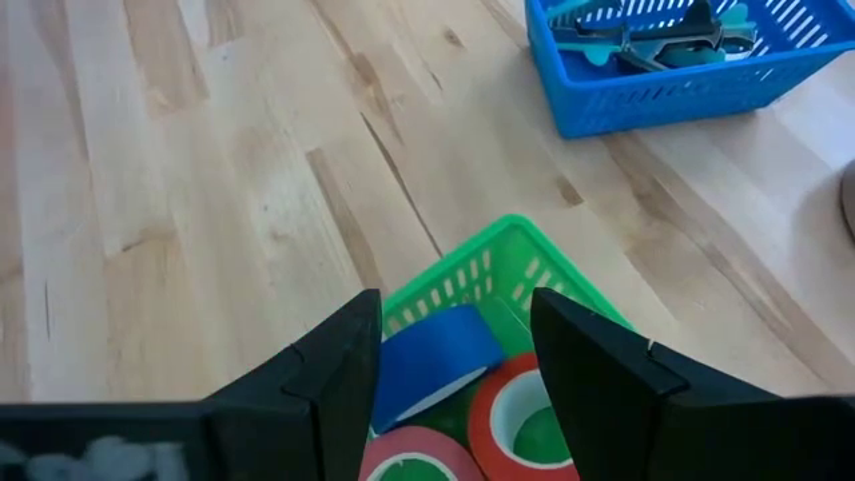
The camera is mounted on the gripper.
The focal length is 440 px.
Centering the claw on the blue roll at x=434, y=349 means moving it 0.3 inches left and 1.5 inches down.
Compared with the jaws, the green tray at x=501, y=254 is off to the right.
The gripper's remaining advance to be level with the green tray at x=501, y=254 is 3.2 inches.
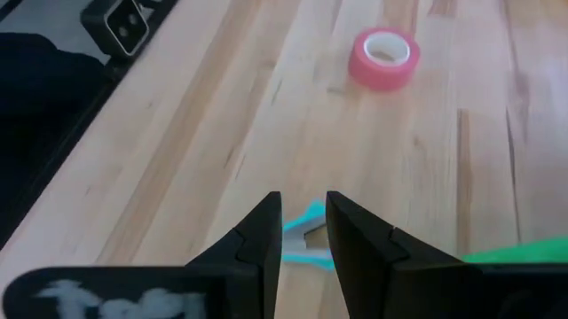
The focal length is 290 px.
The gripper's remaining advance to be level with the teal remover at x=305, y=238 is 3.1 inches.
